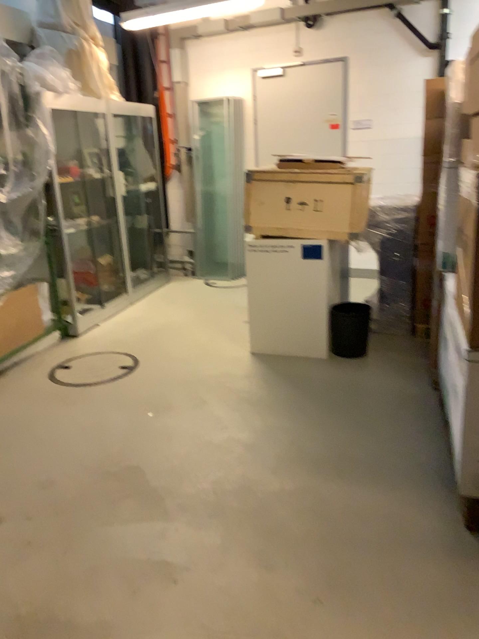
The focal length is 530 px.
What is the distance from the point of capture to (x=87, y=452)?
9.33ft

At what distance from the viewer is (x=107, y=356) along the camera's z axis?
4.12m

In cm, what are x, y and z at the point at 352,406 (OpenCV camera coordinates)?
(68, 56, 318)

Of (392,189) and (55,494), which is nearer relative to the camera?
(55,494)

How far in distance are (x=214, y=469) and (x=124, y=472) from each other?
0.45m

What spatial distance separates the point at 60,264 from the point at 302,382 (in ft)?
7.77

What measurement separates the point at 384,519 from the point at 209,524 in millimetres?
728

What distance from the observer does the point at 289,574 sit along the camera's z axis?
1955mm

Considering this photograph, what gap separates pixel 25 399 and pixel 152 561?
6.04 feet

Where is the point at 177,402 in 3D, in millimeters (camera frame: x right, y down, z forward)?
(-386, 563, 3361)

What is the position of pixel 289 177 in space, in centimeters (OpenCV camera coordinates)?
(35, -93, 366)

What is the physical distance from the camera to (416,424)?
2.94m

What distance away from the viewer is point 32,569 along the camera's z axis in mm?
2051

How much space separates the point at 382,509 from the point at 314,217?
80.6 inches

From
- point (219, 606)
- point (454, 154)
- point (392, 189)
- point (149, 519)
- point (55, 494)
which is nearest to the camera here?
point (219, 606)

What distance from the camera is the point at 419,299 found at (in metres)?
4.11

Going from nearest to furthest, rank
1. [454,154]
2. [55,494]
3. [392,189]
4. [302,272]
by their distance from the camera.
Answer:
[55,494] < [454,154] < [302,272] < [392,189]

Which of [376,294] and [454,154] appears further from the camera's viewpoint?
[376,294]

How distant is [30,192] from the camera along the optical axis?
4250 millimetres

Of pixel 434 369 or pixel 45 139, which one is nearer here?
pixel 434 369

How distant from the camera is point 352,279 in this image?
4.56 metres

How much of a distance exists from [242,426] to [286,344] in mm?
1106

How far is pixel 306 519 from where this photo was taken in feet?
7.34
